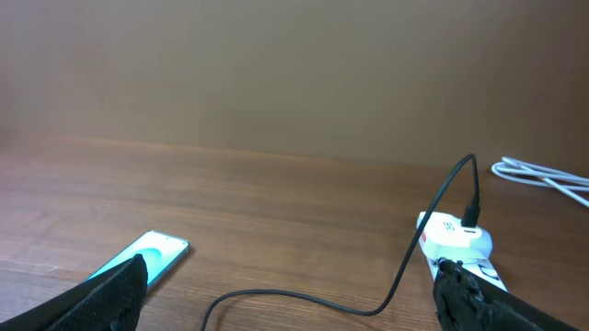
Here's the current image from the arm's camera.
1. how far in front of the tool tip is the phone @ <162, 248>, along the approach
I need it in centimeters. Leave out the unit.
21.1
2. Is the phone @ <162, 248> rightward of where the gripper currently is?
No.
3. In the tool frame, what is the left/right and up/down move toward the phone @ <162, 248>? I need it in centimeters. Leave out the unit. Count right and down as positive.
(-15.7, 17.0)
